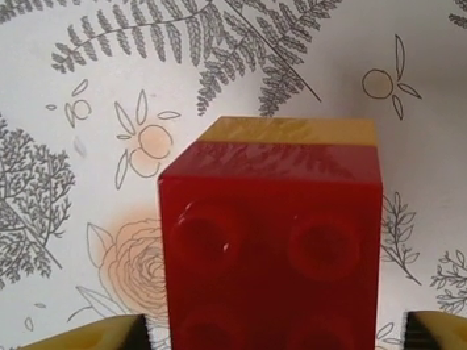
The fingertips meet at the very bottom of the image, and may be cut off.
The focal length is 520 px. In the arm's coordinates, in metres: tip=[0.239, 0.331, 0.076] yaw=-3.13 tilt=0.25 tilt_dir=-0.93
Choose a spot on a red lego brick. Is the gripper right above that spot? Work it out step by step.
Red lego brick: pixel (275, 287)
Spot straight below the gripper: (278, 337)
Offset right in the image ~ 0.000 m
Offset up in the image ~ 0.014 m
Image right, in the arm's axes = (cos(yaw), sin(yaw)) = (cos(-3.13), sin(-3.13)) = (-1.000, -0.012)
Image up, in the arm's axes = (-sin(yaw), cos(yaw)) = (0.012, -1.000)
Move = offset right * image right + offset up * image up = 0.000 * (-1.000, -0.012) + 0.014 * (0.012, -1.000) = (0.000, -0.014) m
New position = tip + move = (0.239, 0.331) + (0.000, -0.014) = (0.239, 0.317) m
Length of the move = sqrt(0.000**2 + (-0.014)**2) = 0.014 m
Lined up (within 0.02 m)? 0.014 < 0.02, so yes
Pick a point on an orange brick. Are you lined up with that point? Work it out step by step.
Orange brick: pixel (288, 132)
Spot straight below the gripper: (278, 337)
Offset right in the image ~ -0.001 m
Offset up in the image ~ 0.033 m
Image right, in the arm's axes = (cos(yaw), sin(yaw)) = (cos(-3.13), sin(-3.13)) = (-1.000, -0.012)
Image up, in the arm's axes = (-sin(yaw), cos(yaw)) = (0.012, -1.000)
Move = offset right * image right + offset up * image up = -0.001 * (-1.000, -0.012) + 0.033 * (0.012, -1.000) = (0.001, -0.033) m
New position = tip + move = (0.239, 0.331) + (0.001, -0.033) = (0.240, 0.298) m
Length of the move = sqrt(0.001**2 + (-0.033)**2) = 0.033 m
Lined up (within 0.02 m)? 0.033 >= 0.02, so no
